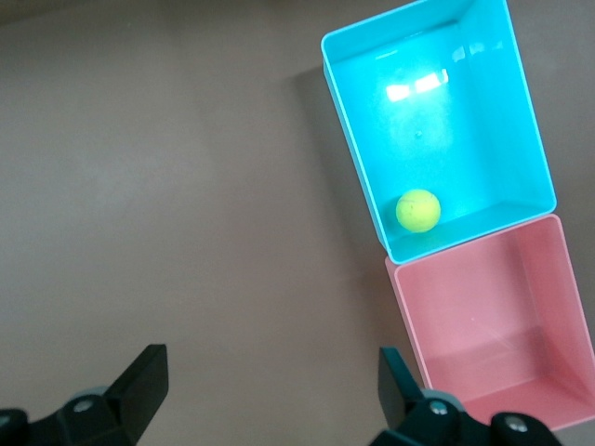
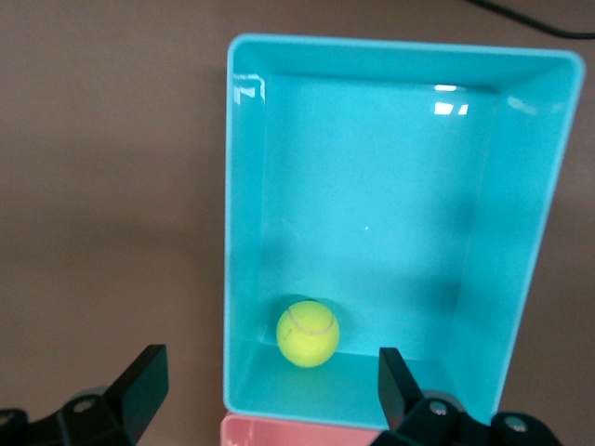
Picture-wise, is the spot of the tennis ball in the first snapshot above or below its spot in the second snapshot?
Above

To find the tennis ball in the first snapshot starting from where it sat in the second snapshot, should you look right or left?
Right

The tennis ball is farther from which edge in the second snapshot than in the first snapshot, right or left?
Right

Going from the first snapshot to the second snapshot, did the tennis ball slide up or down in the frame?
Down

